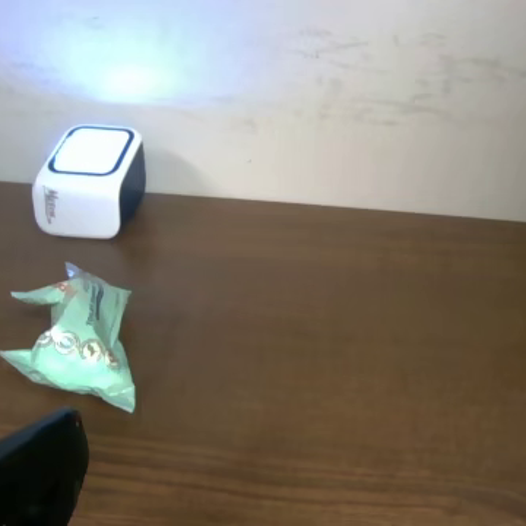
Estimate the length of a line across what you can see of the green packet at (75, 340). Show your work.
Real size ≈ 8.0 cm
Edges: (61, 387), (96, 278)
Size in the image = √((96 - 61)² + (387 - 278)²) = 114 px
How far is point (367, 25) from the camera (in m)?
0.523
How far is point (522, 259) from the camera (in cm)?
53.9
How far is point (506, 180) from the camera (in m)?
0.605
